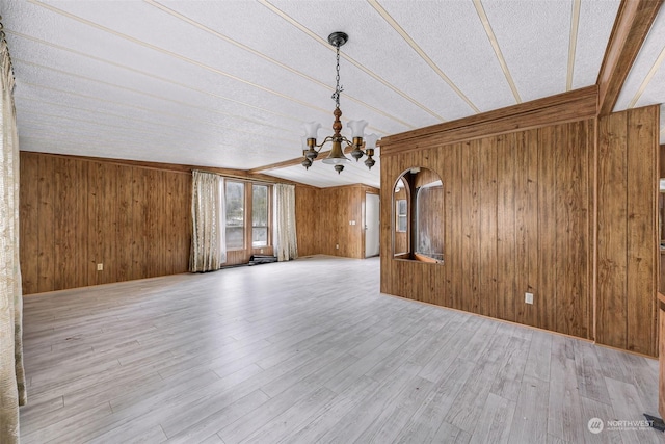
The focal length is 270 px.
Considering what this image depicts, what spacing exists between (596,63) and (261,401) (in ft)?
11.5

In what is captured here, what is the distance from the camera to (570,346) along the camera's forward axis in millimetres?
2551

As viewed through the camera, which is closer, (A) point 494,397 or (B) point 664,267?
(A) point 494,397

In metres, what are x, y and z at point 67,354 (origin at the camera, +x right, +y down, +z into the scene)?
(-2.40, 1.20, 2.44)

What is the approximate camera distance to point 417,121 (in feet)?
10.9

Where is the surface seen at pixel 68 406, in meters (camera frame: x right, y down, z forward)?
(-1.74, 1.21, 1.77)

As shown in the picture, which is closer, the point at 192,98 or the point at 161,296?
the point at 192,98

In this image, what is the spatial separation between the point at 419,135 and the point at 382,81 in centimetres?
163

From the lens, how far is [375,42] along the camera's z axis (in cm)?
178

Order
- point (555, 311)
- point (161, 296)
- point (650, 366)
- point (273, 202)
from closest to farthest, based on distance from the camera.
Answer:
point (650, 366) < point (555, 311) < point (161, 296) < point (273, 202)

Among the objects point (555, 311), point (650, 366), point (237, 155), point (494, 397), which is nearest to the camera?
point (494, 397)

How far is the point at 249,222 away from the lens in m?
7.26

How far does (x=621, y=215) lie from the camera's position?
2475 mm

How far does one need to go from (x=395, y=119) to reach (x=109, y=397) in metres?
3.62

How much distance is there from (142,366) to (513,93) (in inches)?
163

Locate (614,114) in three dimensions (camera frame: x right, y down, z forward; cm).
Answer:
(261, -99, 249)

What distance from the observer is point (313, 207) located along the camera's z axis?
8.91 meters

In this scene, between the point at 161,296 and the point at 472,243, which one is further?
the point at 161,296

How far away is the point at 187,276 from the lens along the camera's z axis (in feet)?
18.8

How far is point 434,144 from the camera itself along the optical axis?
3.62 metres

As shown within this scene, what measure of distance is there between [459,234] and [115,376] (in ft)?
12.3

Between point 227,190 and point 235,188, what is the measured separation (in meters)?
0.25

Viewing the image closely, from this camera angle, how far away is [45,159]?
4438mm
